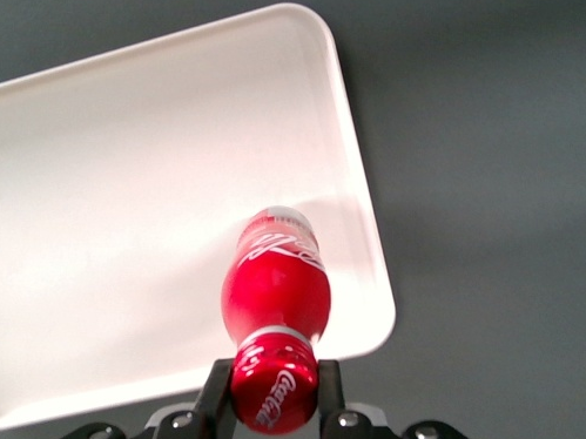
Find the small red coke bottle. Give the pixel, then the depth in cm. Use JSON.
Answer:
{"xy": [276, 288], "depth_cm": 18.4}

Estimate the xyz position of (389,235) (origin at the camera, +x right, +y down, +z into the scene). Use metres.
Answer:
(0.075, 0.012, 0.352)

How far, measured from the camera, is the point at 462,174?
1.123 feet

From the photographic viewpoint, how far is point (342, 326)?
14.30 inches

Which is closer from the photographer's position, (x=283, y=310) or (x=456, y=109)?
(x=283, y=310)

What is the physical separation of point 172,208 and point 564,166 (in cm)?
30.2

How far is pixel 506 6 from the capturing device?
32.3 centimetres

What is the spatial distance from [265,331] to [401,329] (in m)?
0.237

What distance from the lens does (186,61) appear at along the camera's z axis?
13.33 inches

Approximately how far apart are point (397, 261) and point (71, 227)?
261mm

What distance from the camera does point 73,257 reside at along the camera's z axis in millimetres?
365

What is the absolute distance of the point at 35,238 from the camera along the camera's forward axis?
1.195 ft

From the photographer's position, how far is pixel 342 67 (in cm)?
33.5

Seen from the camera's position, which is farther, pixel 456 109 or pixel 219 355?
pixel 219 355

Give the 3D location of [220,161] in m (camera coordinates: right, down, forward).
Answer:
(-0.056, -0.044, 0.348)

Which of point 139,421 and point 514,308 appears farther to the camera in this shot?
point 139,421

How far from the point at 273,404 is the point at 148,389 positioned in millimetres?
280

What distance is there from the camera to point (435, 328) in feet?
1.187
